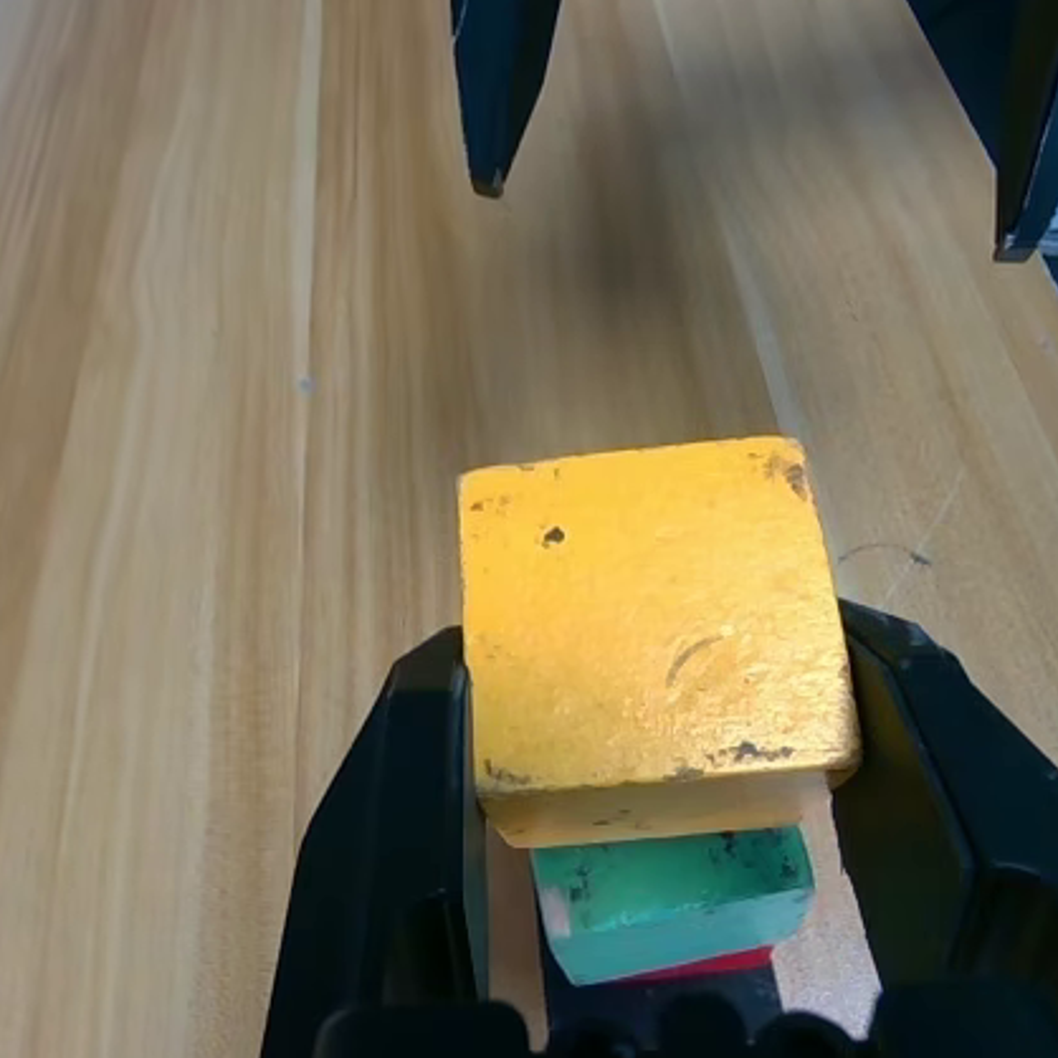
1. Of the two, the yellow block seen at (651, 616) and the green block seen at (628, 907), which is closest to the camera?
The yellow block.
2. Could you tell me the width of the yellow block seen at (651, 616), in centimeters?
4.0 cm.
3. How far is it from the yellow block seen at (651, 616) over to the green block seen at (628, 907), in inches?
2.3 in.
